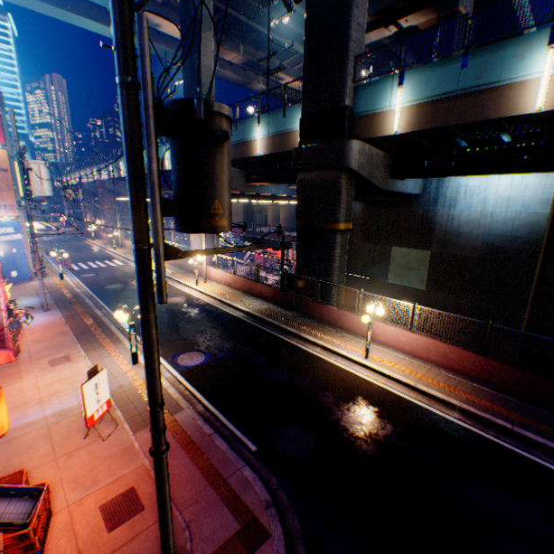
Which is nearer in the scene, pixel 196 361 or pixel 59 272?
pixel 196 361

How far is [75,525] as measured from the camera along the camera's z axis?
553 centimetres

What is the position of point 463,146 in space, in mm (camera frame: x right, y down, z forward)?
(9176, -6404, 14130)

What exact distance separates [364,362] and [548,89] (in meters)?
11.4

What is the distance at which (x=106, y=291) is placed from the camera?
20453mm

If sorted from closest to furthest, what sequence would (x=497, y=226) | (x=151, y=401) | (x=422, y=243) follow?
1. (x=151, y=401)
2. (x=497, y=226)
3. (x=422, y=243)

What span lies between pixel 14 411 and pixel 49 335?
5582 millimetres

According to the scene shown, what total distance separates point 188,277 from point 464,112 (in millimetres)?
20370

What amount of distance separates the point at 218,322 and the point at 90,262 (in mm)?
21618

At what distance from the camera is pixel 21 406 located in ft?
28.5

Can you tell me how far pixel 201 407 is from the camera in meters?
9.07

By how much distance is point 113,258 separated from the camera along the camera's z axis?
3240 centimetres

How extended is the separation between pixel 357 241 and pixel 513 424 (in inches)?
740

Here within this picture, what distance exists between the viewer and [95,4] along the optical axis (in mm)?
28566

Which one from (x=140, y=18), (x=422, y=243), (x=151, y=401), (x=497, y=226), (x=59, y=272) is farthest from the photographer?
(x=59, y=272)

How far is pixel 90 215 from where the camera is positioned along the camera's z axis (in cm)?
5842

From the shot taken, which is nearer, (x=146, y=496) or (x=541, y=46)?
(x=146, y=496)

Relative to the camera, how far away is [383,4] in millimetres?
25955

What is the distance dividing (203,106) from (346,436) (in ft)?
27.6

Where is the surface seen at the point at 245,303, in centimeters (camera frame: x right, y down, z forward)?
(-196, 164, 1803)

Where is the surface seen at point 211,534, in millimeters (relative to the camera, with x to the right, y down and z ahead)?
(-1226, 4803, 5411)

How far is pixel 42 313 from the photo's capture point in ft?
51.7

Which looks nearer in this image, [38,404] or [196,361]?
[38,404]
